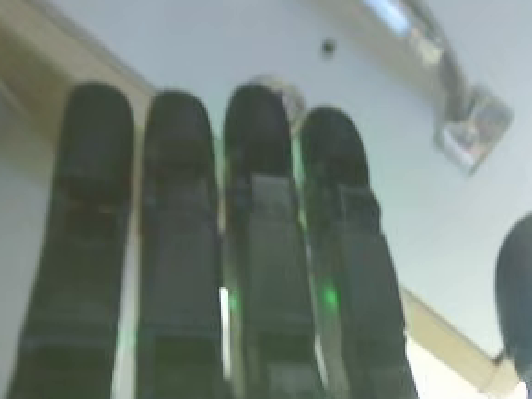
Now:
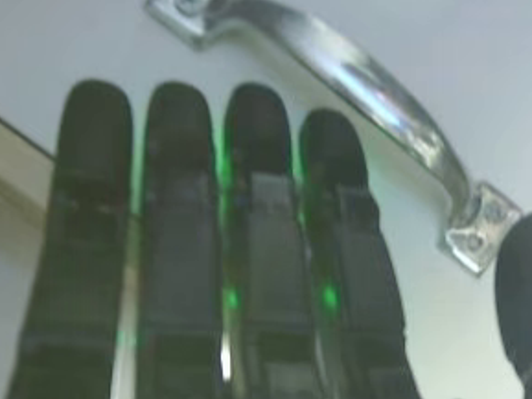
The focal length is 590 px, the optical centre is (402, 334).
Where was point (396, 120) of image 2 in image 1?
[401, 22]
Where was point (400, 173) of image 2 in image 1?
[400, 73]
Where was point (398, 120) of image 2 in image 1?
[403, 22]
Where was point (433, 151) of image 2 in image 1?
[434, 54]
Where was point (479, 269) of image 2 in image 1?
[472, 167]
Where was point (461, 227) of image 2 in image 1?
[456, 121]
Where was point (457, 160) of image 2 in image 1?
[455, 65]
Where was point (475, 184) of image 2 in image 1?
[471, 86]
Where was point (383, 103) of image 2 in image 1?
[392, 6]
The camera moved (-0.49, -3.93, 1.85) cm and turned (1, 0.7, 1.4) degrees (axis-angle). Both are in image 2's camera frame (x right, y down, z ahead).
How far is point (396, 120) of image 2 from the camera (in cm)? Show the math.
Match in image 1: (401, 22)
Lens distortion: too large to triangulate
Estimated depth ≈ 19.1 cm
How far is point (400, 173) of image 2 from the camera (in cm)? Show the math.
Match in image 1: (400, 73)
Lens distortion: small
Corrected for the turn = (400, 73) rotated by (-1, -0.7, -1.4) degrees = (387, 85)
Shift in y = 85 − 173 = -88 px
Pixels from centre = 85 − 334 = -249 px
Depth = (focal length × move down − pixels from centre × move ahead) / shift = (590 × (-3.93) − (-249) × 1.85) / (-88) = (-2318.7 − (-460.65)) / (-88) = -1858.05 / (-88) = 21.1 cm
